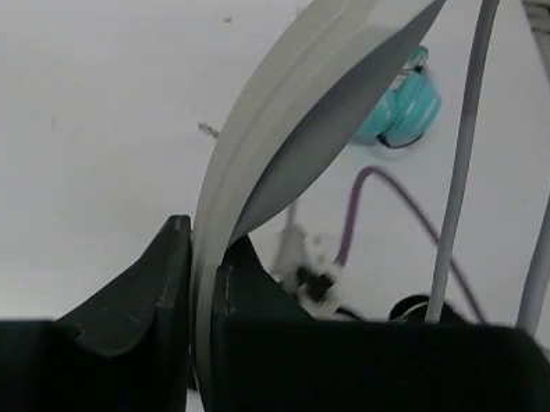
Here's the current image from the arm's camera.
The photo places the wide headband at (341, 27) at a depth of 9 cm.
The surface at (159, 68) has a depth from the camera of 63 cm.
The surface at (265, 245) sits 60 cm from the camera.
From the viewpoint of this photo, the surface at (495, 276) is 70 cm away.
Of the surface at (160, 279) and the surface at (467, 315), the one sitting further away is the surface at (467, 315).
